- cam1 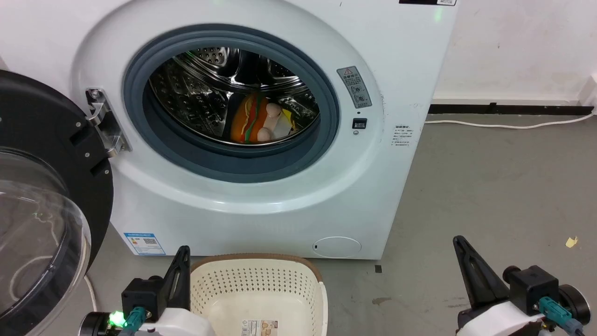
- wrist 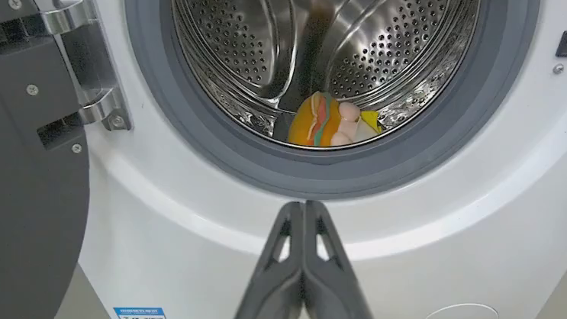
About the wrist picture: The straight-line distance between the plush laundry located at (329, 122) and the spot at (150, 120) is 10.1 inches.
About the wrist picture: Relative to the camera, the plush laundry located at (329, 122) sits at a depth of 21.4 inches.
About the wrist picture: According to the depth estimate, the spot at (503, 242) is 16.0 inches from the camera.
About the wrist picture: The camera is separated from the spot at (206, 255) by 17.5 inches.
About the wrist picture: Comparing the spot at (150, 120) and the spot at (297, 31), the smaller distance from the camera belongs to the spot at (150, 120).
